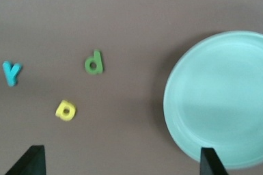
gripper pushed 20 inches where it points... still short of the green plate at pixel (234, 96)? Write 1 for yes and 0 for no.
0
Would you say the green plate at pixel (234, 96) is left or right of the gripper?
right
